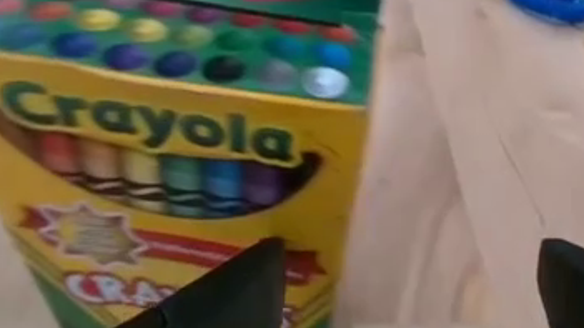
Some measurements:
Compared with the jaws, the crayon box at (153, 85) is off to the left.
